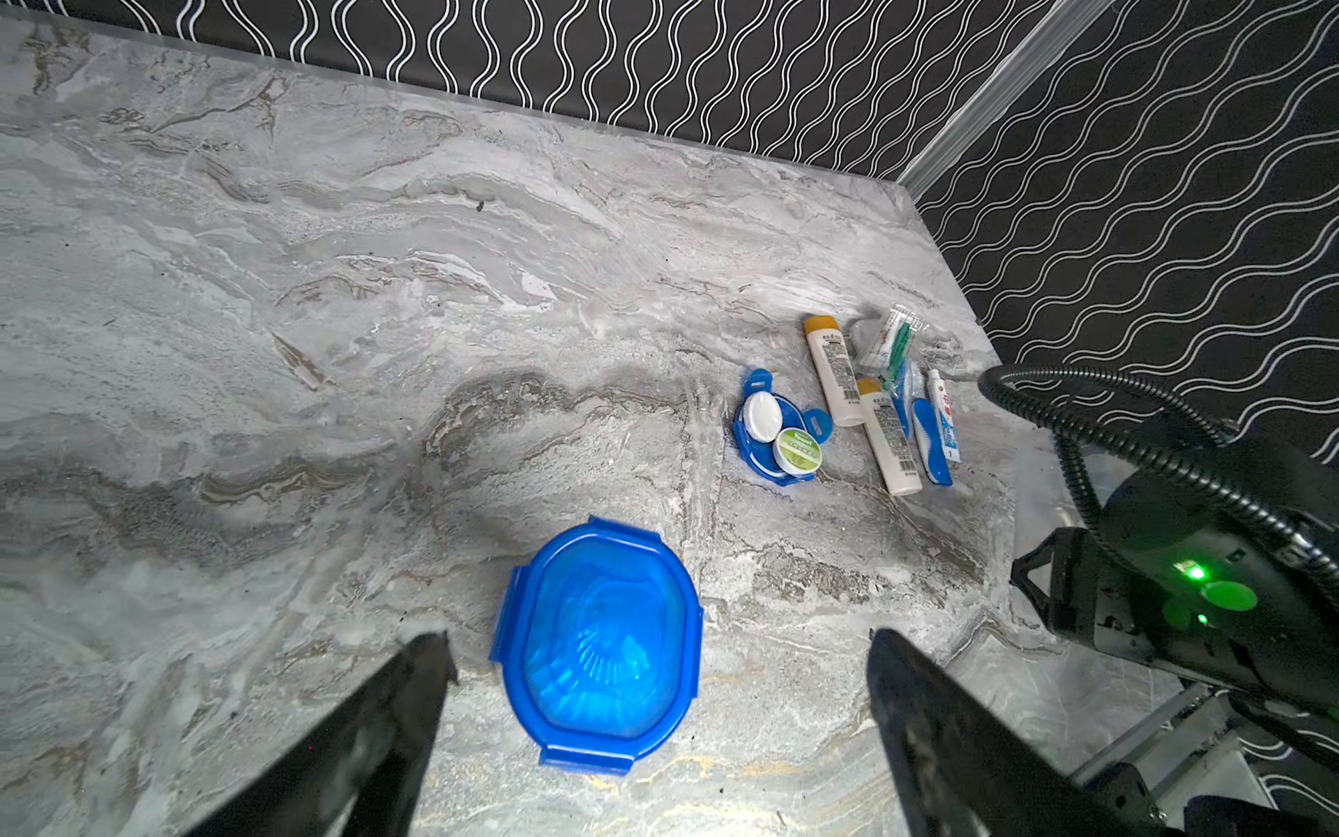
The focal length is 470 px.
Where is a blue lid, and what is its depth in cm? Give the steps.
Position in the image: (597, 646)
Edge pixels: (509, 697), (697, 597)
Span in the image = sqrt((697 - 509)^2 + (697 - 597)^2) = 213 px
True span: about 8.3 cm
Distance = focal length * true span / span in the image = 470 * 8.3 / 213 = 18.3 cm
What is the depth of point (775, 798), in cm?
32.0
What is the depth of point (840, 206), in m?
0.70
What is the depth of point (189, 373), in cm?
29.8
